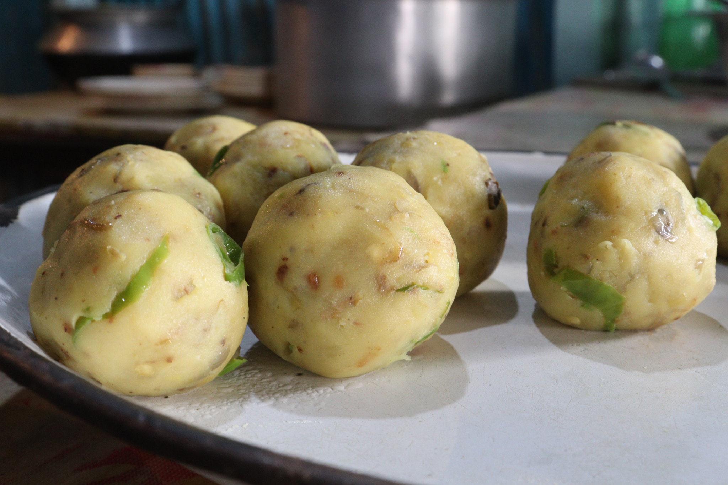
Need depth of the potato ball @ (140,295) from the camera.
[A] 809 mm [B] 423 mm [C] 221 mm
[C] 221 mm
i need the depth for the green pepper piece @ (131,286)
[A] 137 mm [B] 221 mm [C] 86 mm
[B] 221 mm
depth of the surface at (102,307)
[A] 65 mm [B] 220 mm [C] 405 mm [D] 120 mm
[B] 220 mm
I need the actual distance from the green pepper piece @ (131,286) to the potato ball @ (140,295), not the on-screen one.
3 mm
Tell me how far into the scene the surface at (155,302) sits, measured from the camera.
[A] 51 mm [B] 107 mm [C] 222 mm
[C] 222 mm
